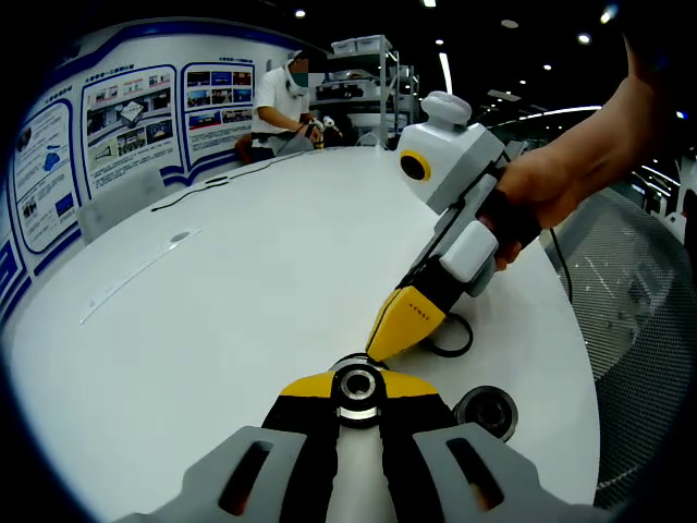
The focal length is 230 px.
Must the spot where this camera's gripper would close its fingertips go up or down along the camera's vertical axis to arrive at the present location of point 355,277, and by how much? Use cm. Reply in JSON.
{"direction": "up", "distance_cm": 4.9}

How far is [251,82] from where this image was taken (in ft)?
5.810

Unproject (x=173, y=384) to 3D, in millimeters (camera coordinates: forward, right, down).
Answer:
(120, -138, 89)

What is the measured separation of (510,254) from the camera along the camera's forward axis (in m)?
0.148

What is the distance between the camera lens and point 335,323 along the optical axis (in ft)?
0.599

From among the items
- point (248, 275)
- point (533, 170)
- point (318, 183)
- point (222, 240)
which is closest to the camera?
point (533, 170)

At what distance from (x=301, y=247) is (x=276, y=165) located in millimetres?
839

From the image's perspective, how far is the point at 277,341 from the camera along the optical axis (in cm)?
16.6

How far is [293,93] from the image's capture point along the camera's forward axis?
114.4cm

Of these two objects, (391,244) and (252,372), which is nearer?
(252,372)

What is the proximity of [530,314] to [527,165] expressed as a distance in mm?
144

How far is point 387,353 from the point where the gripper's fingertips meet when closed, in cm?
2.4

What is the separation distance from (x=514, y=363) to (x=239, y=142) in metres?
2.727

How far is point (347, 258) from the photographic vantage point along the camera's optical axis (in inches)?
10.34

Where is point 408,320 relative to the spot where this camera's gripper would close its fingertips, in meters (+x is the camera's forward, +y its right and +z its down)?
(0.014, 0.029, -0.028)

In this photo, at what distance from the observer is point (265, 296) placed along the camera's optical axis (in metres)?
0.208

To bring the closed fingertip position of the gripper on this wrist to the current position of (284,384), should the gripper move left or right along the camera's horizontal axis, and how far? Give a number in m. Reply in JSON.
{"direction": "left", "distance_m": 0.049}

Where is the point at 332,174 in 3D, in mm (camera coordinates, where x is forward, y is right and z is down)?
(656, -62, -281)

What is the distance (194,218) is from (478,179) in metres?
0.524

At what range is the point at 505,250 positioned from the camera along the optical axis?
148mm

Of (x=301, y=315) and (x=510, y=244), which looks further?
(x=301, y=315)

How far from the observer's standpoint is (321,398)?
0.077m

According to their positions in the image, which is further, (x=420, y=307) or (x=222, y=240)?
(x=222, y=240)

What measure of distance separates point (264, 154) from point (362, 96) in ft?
4.455

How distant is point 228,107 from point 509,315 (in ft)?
8.855

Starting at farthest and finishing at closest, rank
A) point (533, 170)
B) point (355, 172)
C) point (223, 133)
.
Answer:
point (223, 133)
point (355, 172)
point (533, 170)

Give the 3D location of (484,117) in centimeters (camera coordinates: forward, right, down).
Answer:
(435.9, 342.3, -394.7)
